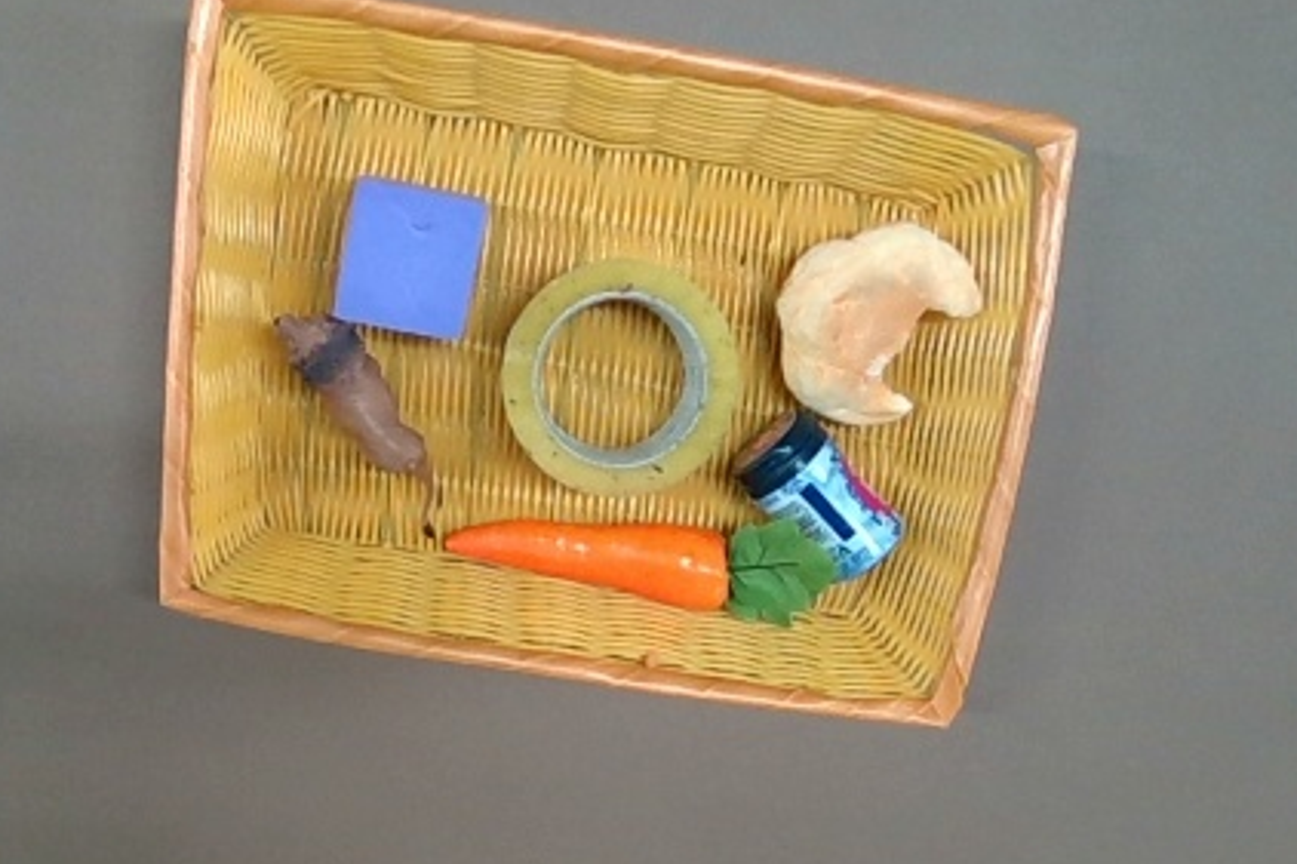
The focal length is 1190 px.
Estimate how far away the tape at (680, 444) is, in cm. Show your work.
True span ≈ 10.8 cm
Edges: (620, 259), (620, 493)
Apparent span = 493 - 259 = 234 px
Distance = focal length × true span / apparent span = 1190 × 10.8 / 234 = 54.9 cm
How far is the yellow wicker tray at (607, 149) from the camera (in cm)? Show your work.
True span ≈ 39.3 cm
Edges: (174, 290), (1029, 432)
Apparent span = √((1029 - 174)² + (432 - 290)²) = 867 px
Distance = focal length × true span / apparent span = 1190 × 39.3 / 867 = 53.9 cm
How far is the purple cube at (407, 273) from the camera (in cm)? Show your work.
True span ≈ 6.3 cm
Edges: (397, 331), (423, 189)
Apparent span = √((423 - 397)² + (331 - 189)²) = 144 px
Distance = focal length × true span / apparent span = 1190 × 6.3 / 144 = 52.1 cm
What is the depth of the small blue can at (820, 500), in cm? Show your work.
True span ≈ 8.4 cm
Edges: (762, 432), (875, 566)
Apparent span = √((875 - 762)² + (566 - 432)²) = 175 px
Distance = focal length × true span / apparent span = 1190 × 8.4 / 175 = 57.1 cm
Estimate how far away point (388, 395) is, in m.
0.559
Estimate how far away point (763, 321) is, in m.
0.597
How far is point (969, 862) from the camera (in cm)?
66.1
